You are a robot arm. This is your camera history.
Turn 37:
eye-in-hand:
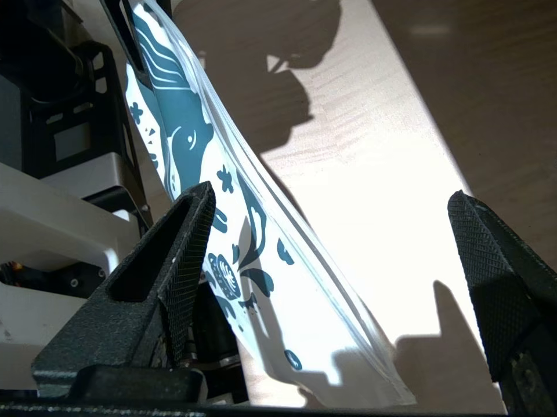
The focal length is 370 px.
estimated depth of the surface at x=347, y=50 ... 34.1 centimeters.
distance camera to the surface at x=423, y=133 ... 29.2 centimeters.
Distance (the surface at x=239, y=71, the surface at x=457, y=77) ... 20.5 centimeters.
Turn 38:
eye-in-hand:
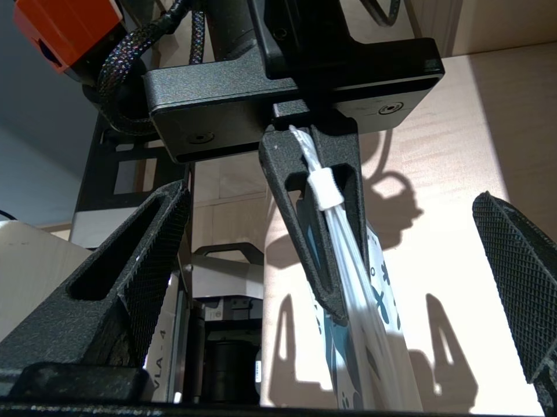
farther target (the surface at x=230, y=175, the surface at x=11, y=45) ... The surface at x=230, y=175.
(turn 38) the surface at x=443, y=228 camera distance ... 29.6 centimeters.
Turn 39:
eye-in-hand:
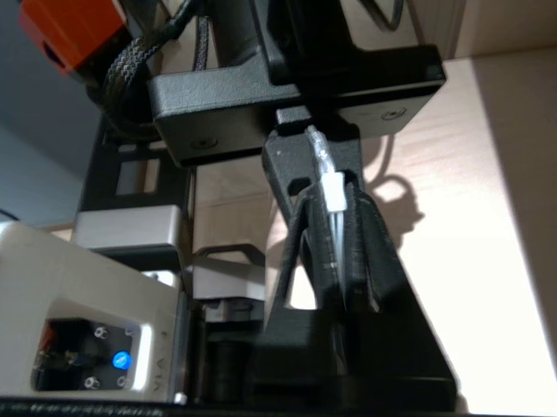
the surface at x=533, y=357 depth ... 24.3 centimeters.
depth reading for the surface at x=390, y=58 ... 15.3 centimeters.
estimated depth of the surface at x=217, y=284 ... 90.0 centimeters.
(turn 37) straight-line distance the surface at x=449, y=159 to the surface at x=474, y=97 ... 5.9 centimeters.
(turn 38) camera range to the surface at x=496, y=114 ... 32.7 centimeters.
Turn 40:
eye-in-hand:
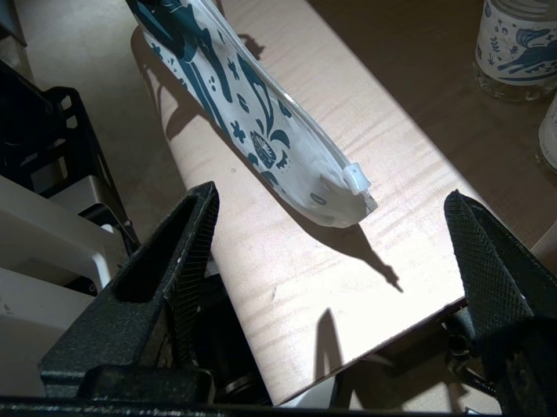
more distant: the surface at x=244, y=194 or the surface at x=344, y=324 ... The surface at x=244, y=194.
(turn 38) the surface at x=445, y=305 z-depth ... 27.1 centimeters.
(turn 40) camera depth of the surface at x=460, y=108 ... 29.8 centimeters.
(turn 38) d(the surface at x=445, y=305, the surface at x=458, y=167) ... 12.1 centimeters.
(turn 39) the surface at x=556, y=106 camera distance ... 31.7 centimeters.
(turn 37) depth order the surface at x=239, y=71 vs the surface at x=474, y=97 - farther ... The surface at x=239, y=71.
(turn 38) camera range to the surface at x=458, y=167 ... 31.4 centimeters.
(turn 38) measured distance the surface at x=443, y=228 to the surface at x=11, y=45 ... 95.2 centimeters.
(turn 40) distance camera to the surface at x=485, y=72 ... 27.5 centimeters.
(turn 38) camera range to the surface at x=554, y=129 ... 30.7 centimeters.
